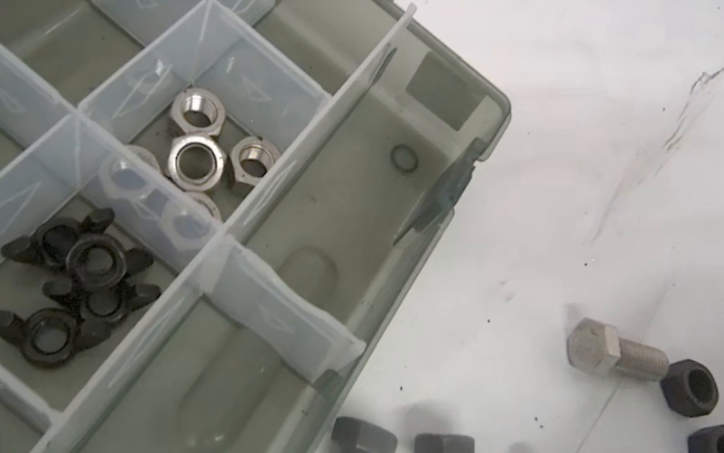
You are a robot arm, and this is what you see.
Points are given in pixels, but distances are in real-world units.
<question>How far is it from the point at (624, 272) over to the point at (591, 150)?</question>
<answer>7.5 centimetres</answer>
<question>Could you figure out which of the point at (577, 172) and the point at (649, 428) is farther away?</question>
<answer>the point at (577, 172)</answer>
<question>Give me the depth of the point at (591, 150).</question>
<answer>37.8 centimetres</answer>
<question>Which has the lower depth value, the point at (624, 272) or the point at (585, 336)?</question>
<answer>the point at (585, 336)</answer>
